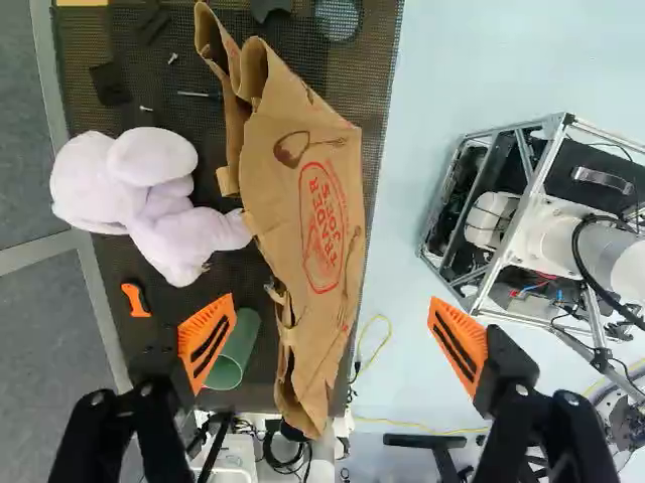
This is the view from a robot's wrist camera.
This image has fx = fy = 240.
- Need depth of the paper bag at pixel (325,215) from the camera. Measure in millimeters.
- It's roughly 359mm from the lens.
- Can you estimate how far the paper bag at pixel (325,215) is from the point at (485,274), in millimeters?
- Estimated: 550mm.
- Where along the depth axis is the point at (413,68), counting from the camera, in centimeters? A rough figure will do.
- Looks like 96cm.
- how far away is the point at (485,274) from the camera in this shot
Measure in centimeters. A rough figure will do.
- The point at (485,274) sits about 67cm away.
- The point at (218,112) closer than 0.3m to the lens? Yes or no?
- no
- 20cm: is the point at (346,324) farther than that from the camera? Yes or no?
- yes
